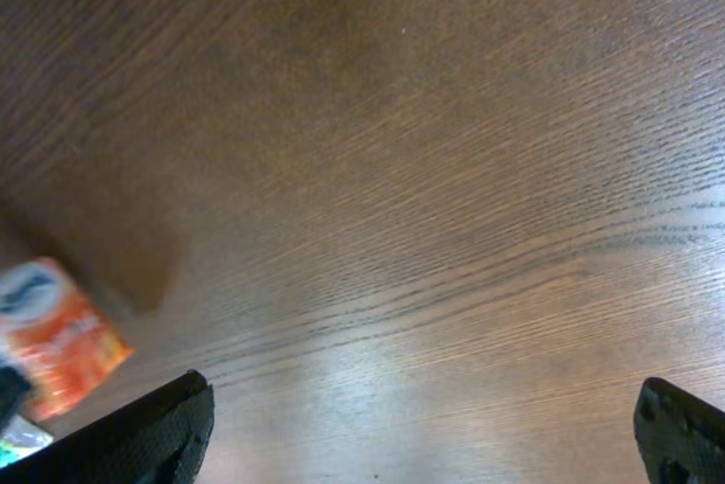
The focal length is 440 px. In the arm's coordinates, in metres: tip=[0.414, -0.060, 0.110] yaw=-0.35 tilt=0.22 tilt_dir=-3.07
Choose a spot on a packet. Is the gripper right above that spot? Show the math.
Packet: at (53, 334)
Going straight down, the gripper lands at: (476, 187)
Gap right in the picture ≈ -0.218 m
Gap up in the picture ≈ -0.086 m
Picture right, in the arm's axes = (cos(yaw), sin(yaw)) = (cos(-0.35), sin(-0.35)) = (0.939, -0.343)
Picture up, in the arm's axes = (-sin(yaw), cos(yaw)) = (0.343, 0.939)
Move = gap right × picture right + gap up × picture up = -0.218 × (0.939, -0.343) + (-0.086) × (0.343, 0.939) = (-0.234, -0.006) m
Goal = tip + move = (0.414, -0.060) + (-0.234, -0.006) = (0.180, -0.066) m
Length of the move = √((-0.234)² + (-0.006)²) = 0.234 m
Lined up (within 0.02 m)? 0.234 ≥ 0.02, so no
